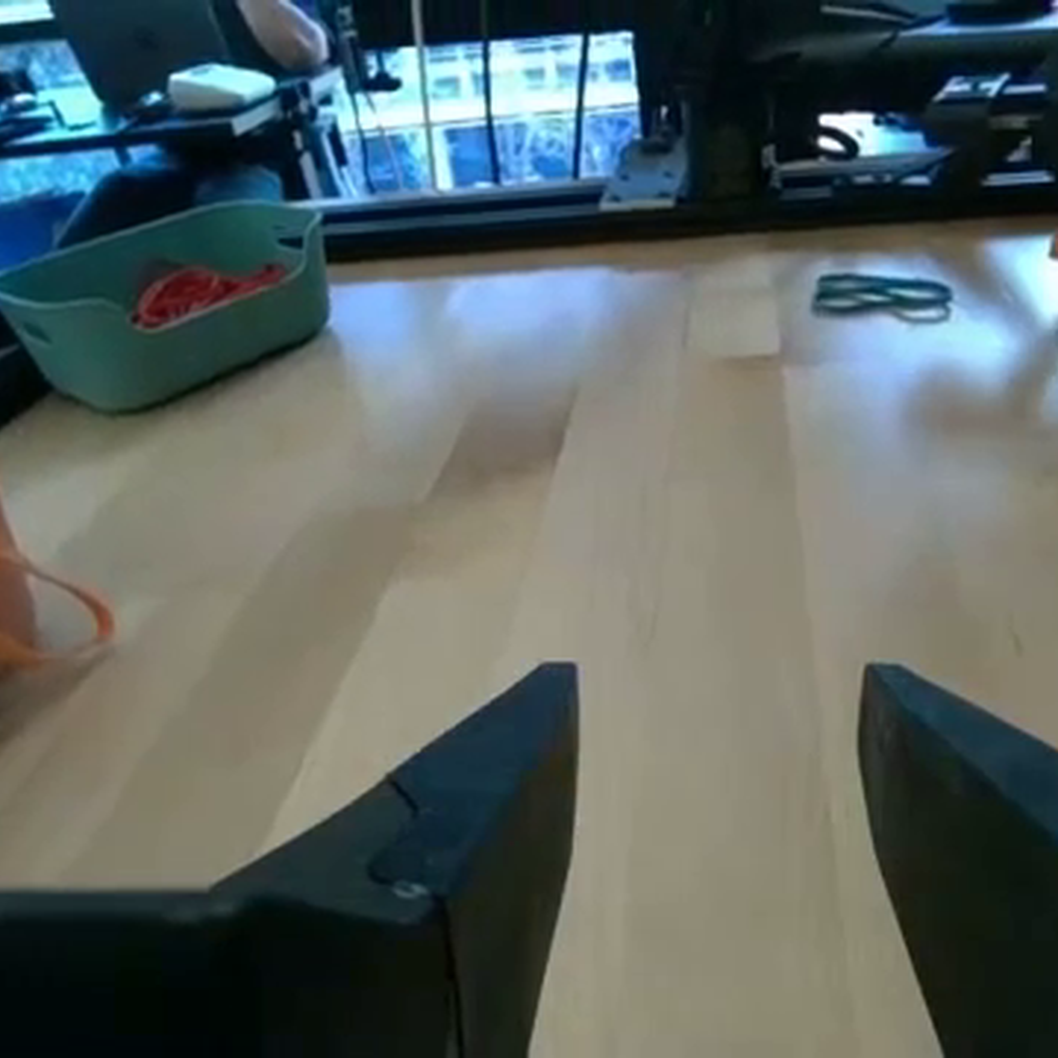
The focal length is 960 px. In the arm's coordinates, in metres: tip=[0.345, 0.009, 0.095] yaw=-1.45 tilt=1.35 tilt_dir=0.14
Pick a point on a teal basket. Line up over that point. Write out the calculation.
Teal basket: pixel (119, 365)
Spot straight below the gripper: below the image
Offset right in the image ≈ -0.256 m
Offset up in the image ≈ 0.324 m
Image right, in the arm's axes = (cos(yaw), sin(yaw)) = (cos(-1.45), sin(-1.45)) = (0.121, -0.993)
Image up, in the arm's axes = (-sin(yaw), cos(yaw)) = (0.993, 0.121)
Move = offset right · image right + offset up · image up = -0.256 · (0.121, -0.993) + 0.324 · (0.993, 0.121) = (0.291, 0.293) m
New position = tip + move = (0.345, 0.009) + (0.291, 0.293) = (0.636, 0.302) m
Distance to move = √(0.291² + 0.293²) = 0.413 m
Already lined up (within 0.02 m)? 0.413 ≥ 0.02, so no
